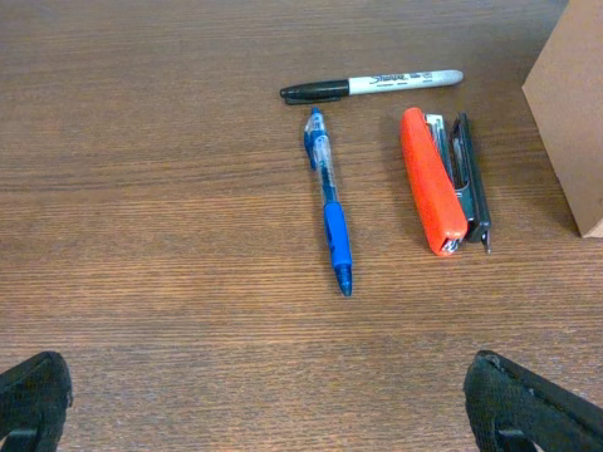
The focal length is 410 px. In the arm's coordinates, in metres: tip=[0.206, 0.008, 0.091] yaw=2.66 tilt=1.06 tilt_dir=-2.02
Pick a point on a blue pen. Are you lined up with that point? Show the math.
Blue pen: pixel (317, 142)
Where the gripper would land, going straight down: (284, 436)
Gap right in the image: about 0.024 m
Gap up in the image: about 0.174 m
Image right, in the arm's axes = (cos(yaw), sin(yaw)) = (cos(2.66), sin(2.66)) = (-0.886, 0.463)
Image up, in the arm's axes = (-sin(yaw), cos(yaw)) = (-0.463, -0.886)
Move = gap right * image right + gap up * image up = 0.024 * (-0.886, 0.463) + 0.174 * (-0.463, -0.886) = (-0.102, -0.143) m
Goal = tip + move = (0.206, 0.008) + (-0.102, -0.143) = (0.104, -0.135) m
Length of the move = sqrt((-0.102)^2 + (-0.143)^2) = 0.176 m
Lined up (within 0.02 m)? 0.176 >= 0.02, so no
